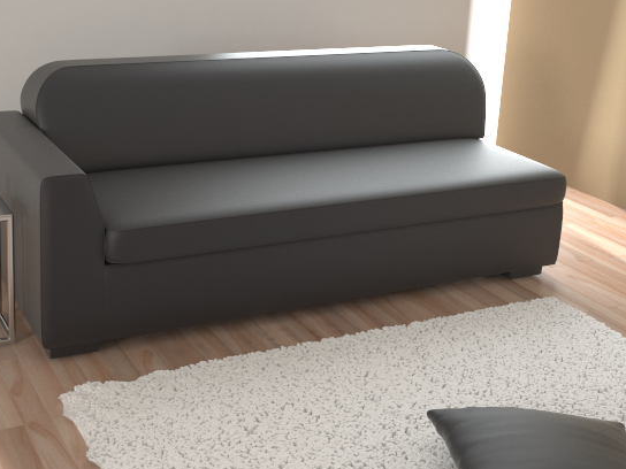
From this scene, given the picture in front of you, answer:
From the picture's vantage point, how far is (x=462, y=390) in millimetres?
3343

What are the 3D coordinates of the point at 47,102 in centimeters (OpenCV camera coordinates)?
(-100, -49, 373)

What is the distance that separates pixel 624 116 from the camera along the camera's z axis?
5.24 metres

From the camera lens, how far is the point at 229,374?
332cm

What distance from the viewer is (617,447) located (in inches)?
110

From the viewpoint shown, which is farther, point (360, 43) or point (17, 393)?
point (360, 43)

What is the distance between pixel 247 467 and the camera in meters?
2.84

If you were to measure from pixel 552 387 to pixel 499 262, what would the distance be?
90cm

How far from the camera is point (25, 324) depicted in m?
3.63

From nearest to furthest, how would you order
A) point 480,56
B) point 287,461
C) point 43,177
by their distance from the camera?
1. point 287,461
2. point 43,177
3. point 480,56

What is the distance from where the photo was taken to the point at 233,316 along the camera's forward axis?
12.0 ft

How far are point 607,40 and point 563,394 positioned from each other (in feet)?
8.36

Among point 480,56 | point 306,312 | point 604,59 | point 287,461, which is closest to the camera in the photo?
point 287,461

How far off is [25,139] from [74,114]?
29 centimetres

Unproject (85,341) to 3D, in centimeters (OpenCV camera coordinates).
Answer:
(-76, 36, 340)

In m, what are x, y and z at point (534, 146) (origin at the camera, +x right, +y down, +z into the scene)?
(1.27, -0.51, 5.86)

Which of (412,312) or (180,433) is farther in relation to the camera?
(412,312)

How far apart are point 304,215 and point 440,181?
2.11 ft

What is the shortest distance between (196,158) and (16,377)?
1.15 meters

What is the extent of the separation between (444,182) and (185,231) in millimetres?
1107

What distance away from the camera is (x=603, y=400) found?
10.9ft

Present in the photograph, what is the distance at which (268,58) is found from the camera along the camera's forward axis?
425 cm

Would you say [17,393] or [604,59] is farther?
[604,59]
